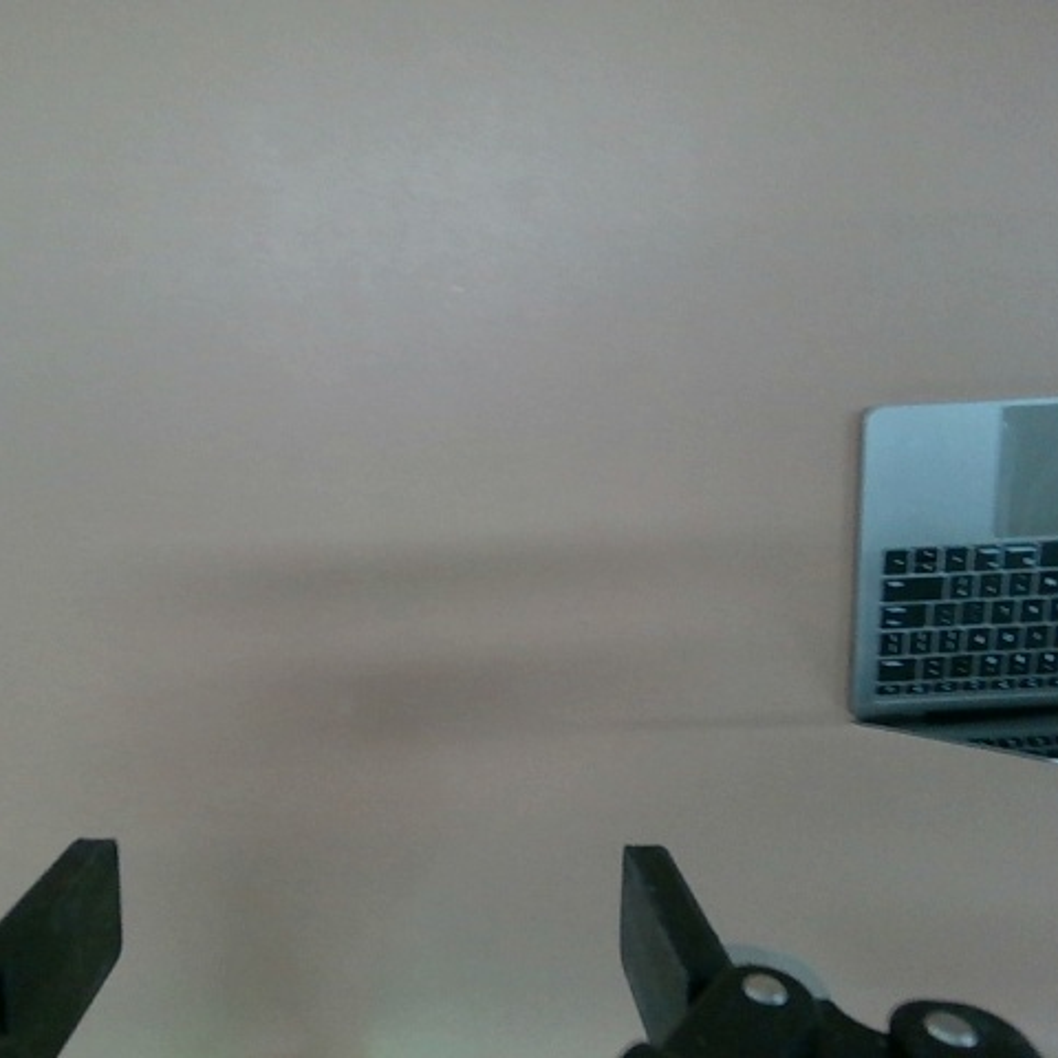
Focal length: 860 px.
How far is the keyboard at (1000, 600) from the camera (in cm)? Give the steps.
Real span ≈ 10.4 cm
Edges: (1000, 543), (1000, 695)
Apparent span = 695 − 543 = 152 px
Depth = focal length × real span ÷ apparent span = 860 × 10.4 ÷ 152 = 58.8 cm
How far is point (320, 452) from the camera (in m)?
0.541
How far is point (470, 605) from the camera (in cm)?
55.9
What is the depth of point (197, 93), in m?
0.499
